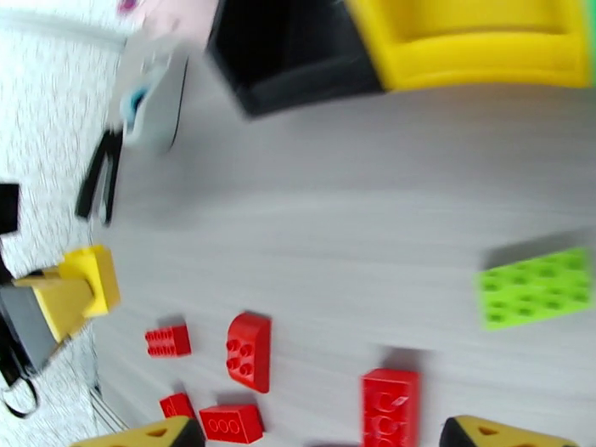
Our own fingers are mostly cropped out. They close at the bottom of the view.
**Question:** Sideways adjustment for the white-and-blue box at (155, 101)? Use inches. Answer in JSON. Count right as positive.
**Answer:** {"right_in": -7.7}

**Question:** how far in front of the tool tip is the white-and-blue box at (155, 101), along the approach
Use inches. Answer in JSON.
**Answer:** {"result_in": 12.6}

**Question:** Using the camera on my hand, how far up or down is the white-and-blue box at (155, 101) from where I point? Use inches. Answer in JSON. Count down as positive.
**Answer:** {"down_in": -3.5}

